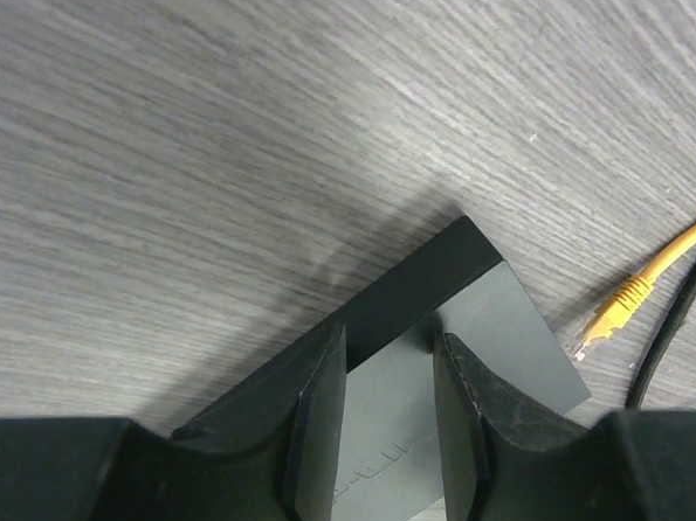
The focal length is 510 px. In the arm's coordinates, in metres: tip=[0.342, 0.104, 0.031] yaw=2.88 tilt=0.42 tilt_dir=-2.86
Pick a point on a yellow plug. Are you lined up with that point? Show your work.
Yellow plug: at (615, 310)
Spot straight below the gripper: (381, 327)
Offset right in the image ≈ 0.100 m
Offset up in the image ≈ -0.028 m (measured parallel to the ground, though from here the point appears above the landing spot)
Image right, in the arm's axes = (cos(yaw), sin(yaw)) = (cos(2.88), sin(2.88)) = (-0.966, 0.259)
Image up, in the arm's axes = (-sin(yaw), cos(yaw)) = (-0.259, -0.966)
Move = offset right × image right + offset up × image up = 0.100 × (-0.966, 0.259) + (-0.028) × (-0.259, -0.966) = (-0.089, 0.053) m
Target = tip + move = (0.342, 0.104) + (-0.089, 0.053) = (0.253, 0.157) m
Length of the move = √((-0.089)² + 0.053²) = 0.104 m
Lined up (within 0.02 m)? 0.104 ≥ 0.02, so no
